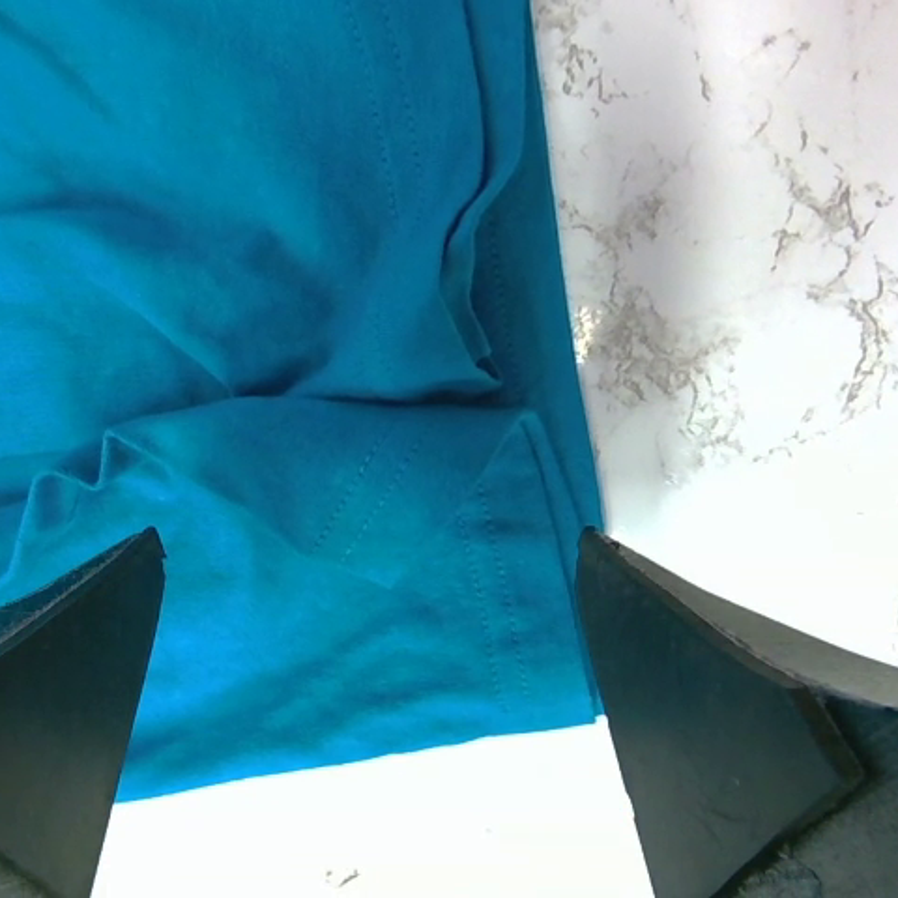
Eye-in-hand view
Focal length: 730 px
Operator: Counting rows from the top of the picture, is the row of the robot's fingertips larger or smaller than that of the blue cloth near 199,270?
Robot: Larger.
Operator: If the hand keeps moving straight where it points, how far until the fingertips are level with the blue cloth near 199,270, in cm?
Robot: About 5.0 centimetres.
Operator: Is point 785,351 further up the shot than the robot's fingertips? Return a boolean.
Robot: True.
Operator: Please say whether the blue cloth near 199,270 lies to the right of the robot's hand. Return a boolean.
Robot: False
